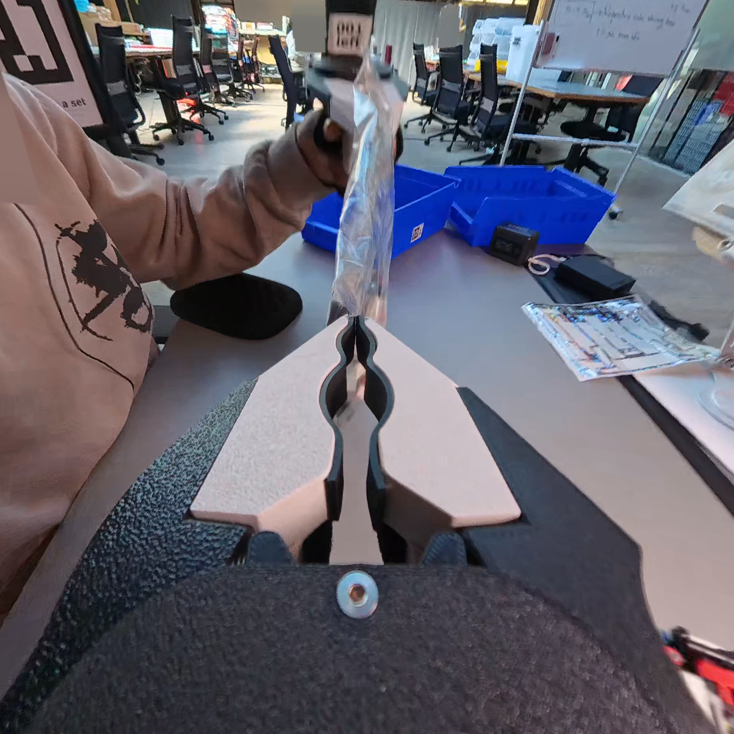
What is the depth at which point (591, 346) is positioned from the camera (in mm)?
488

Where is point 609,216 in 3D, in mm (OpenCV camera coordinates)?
(1953, -1232, 2802)

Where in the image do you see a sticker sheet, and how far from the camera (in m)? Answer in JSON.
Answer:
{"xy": [609, 336], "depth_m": 0.510}

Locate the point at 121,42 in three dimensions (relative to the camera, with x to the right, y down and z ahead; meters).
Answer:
(-1.889, -2.498, 2.503)

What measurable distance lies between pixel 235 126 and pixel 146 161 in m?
1.831

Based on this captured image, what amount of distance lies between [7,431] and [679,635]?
0.473m

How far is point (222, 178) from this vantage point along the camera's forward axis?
42.8 cm

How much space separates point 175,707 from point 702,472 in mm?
477

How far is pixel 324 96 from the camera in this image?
264 millimetres

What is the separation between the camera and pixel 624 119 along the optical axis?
9.897 feet

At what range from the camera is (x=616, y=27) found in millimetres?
2160

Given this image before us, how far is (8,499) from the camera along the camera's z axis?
24.5 centimetres

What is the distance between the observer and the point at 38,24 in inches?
20.13

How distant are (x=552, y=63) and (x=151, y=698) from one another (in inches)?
132.41

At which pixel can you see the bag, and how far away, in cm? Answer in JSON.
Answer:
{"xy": [367, 215], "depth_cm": 15.0}

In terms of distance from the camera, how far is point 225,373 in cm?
41.8

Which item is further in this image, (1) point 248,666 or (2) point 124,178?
(2) point 124,178

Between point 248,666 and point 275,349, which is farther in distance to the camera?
point 275,349
